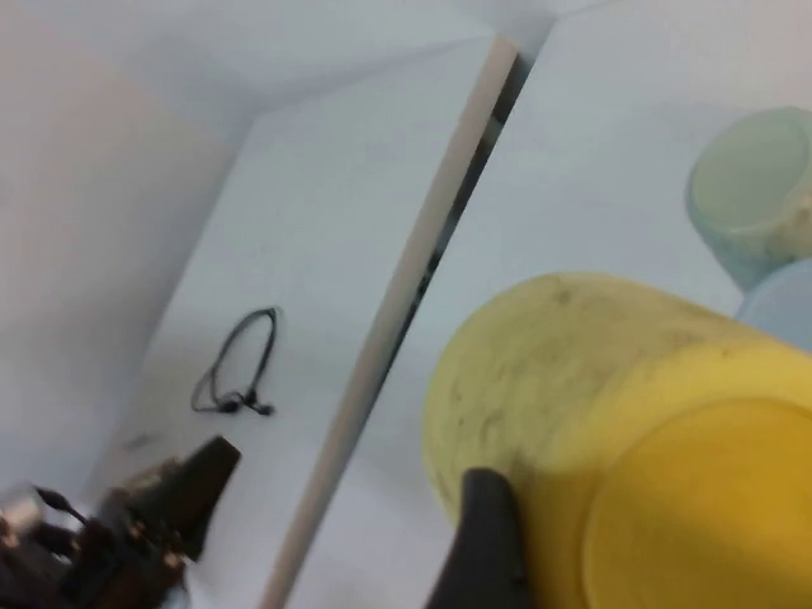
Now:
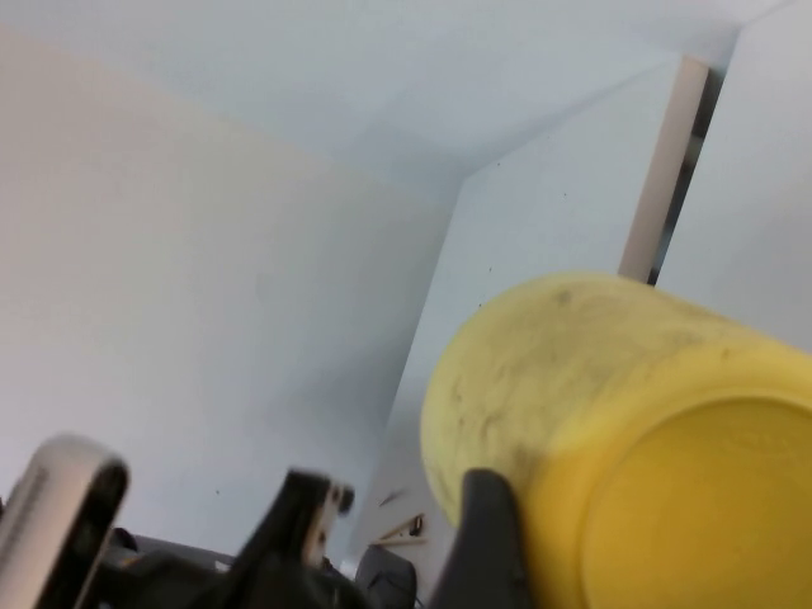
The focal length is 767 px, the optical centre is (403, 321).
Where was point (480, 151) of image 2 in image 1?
[282, 95]
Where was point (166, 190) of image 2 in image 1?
out of view
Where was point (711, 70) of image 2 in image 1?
[519, 55]
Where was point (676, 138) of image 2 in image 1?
[480, 115]
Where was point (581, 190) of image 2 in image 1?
[384, 150]
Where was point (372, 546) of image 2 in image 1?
[114, 489]
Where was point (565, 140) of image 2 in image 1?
[372, 99]
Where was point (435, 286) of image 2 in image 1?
[216, 227]
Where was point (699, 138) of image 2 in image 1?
[498, 122]
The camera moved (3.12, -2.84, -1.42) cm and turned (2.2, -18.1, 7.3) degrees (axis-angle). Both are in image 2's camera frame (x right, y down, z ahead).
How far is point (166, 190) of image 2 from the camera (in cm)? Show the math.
Match in image 1: out of view, so can't triangulate
Depth ≈ 131.8 cm
